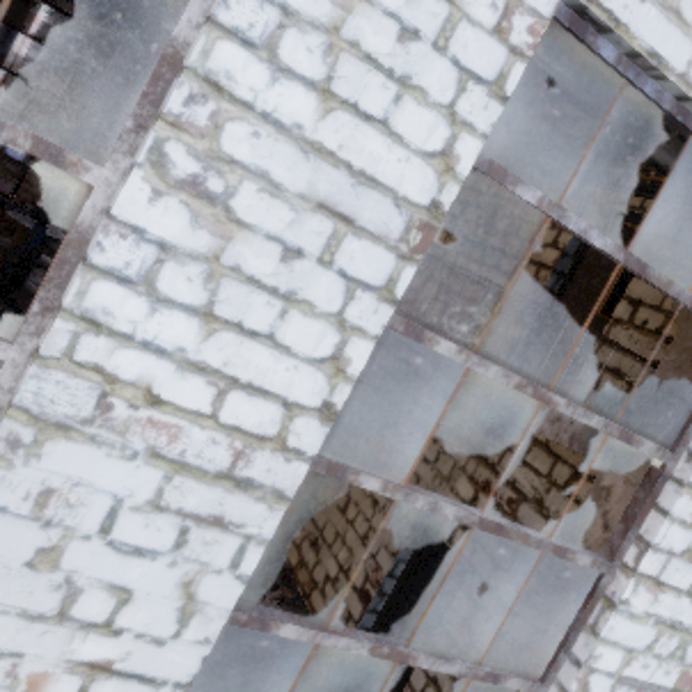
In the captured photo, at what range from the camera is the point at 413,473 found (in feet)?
31.6

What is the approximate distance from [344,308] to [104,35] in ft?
60.6

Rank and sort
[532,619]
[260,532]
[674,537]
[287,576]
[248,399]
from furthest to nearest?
[287,576] → [532,619] → [674,537] → [260,532] → [248,399]

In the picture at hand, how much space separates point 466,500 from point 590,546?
2.22 meters

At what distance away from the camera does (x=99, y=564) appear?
13.1 ft

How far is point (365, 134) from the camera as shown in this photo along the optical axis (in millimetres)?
3736

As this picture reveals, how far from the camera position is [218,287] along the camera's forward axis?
3729 mm

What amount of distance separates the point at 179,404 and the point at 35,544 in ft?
3.25

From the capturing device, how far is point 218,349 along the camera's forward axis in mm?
3840

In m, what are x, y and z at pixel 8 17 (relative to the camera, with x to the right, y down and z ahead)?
(-9.06, -8.88, 19.16)

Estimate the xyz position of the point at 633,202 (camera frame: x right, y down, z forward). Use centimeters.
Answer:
(324, -163, 808)

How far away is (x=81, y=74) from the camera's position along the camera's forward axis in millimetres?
19361

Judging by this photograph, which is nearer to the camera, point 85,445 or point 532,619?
point 85,445

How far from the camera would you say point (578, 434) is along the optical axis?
21.9 ft

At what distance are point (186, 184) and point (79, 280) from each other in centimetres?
68

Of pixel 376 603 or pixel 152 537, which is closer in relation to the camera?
pixel 152 537

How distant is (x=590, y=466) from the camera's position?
732 centimetres

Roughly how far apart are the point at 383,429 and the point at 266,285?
696 centimetres

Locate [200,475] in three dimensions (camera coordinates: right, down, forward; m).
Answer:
(-0.78, 0.68, 4.04)

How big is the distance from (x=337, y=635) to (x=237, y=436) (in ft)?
5.70

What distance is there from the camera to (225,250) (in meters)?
3.68

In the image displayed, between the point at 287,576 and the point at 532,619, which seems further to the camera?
the point at 287,576

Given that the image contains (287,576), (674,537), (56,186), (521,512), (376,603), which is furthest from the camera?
(56,186)
